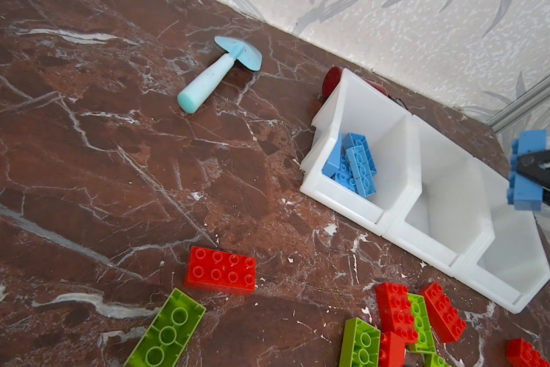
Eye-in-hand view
Prompt: The red brick at (221, 269) stays where it is. Does the green brick at (166, 339) need to move up or down in the image to get there?
Response: up

Prompt: Is the red brick at (221, 269) narrower than a width of 5 centimetres? Write 1 for yes and 0 for no.
Response: 1

